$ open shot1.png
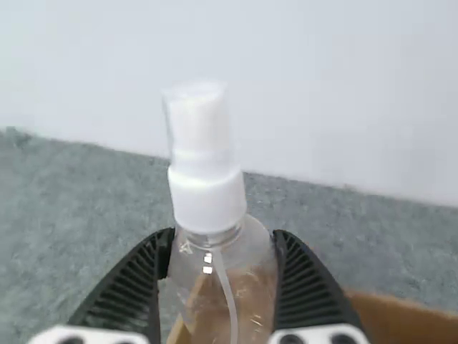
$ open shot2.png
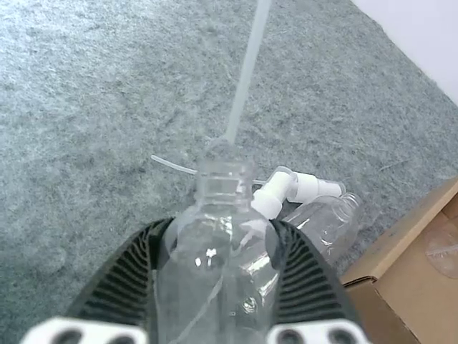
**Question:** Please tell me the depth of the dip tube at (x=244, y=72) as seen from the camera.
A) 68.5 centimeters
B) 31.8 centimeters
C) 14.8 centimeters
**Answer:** B

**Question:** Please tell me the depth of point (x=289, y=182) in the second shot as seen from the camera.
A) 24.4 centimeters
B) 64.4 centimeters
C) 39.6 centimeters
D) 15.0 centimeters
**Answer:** A

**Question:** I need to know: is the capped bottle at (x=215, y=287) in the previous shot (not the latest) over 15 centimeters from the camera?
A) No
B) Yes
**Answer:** A

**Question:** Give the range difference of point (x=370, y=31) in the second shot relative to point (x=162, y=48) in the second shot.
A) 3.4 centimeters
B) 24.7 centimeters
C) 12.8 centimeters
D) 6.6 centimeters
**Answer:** C

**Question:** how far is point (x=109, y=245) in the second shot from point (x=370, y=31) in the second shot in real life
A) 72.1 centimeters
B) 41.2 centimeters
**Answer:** B

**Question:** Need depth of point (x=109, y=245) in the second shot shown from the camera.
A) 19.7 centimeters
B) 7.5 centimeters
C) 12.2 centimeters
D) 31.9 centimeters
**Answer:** A

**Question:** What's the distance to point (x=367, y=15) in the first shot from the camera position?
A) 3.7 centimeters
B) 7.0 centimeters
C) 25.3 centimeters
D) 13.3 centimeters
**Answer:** C

